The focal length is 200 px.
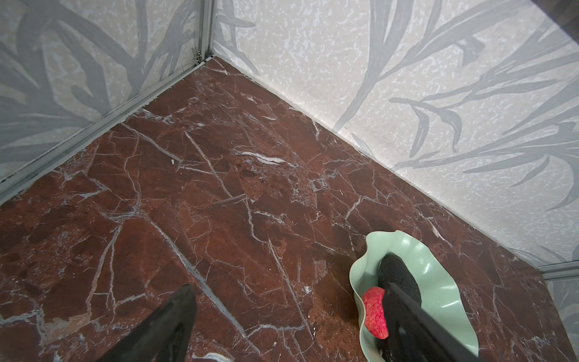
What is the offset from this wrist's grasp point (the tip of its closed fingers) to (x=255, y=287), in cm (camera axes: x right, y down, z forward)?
(-4.5, 8.9, 18.9)

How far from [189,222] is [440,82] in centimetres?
53.5

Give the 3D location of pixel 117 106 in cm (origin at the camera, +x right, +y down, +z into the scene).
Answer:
(-31.7, -12.7, 37.6)

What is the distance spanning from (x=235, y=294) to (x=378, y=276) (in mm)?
244

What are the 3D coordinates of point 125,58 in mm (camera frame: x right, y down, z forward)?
(-279, -193, 346)

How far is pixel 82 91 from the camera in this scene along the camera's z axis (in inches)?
12.10

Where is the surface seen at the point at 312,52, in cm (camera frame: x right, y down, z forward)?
(5.4, -26.9, 45.7)

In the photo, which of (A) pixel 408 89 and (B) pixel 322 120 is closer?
(A) pixel 408 89

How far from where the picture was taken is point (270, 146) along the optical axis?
0.419m

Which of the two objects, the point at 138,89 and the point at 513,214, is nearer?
the point at 138,89

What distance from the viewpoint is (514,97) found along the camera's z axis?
0.400 metres

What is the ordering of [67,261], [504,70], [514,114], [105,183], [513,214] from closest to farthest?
[67,261]
[105,183]
[504,70]
[514,114]
[513,214]

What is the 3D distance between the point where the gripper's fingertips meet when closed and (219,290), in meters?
0.210

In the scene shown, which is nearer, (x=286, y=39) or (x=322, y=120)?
(x=286, y=39)

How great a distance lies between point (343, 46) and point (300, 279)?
0.437 metres

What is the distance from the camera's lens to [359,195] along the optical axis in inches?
18.06

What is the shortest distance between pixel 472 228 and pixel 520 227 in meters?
0.152

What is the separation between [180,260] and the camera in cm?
26.3

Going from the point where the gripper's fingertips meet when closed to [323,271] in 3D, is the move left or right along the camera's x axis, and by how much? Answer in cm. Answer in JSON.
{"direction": "right", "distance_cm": 5.9}

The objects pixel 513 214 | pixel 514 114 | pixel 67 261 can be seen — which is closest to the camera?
pixel 67 261

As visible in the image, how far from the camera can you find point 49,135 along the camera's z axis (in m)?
0.295

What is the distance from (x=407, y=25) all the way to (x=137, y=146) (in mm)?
509

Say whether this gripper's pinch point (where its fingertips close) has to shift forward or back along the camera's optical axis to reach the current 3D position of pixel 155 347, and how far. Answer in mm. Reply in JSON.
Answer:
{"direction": "back", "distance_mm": 25}

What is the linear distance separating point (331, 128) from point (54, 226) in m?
0.544

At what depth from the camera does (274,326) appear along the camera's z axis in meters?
0.270

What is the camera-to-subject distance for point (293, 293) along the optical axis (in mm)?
299

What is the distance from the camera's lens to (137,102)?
15.73 inches
